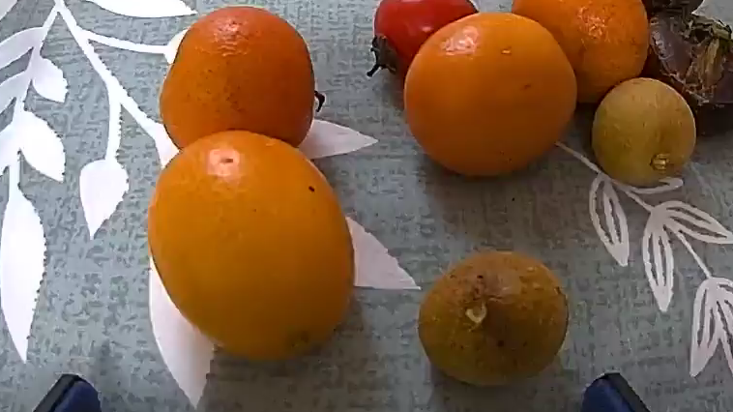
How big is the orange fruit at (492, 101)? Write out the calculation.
Real size: about 3.6 cm
Edges: (450, 24), (527, 164)
Size in the image = sqrt((527 - 450)^2 + (164 - 24)^2) = 160 px
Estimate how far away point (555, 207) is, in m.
0.136
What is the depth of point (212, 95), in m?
0.122
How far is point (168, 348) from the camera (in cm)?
11.9
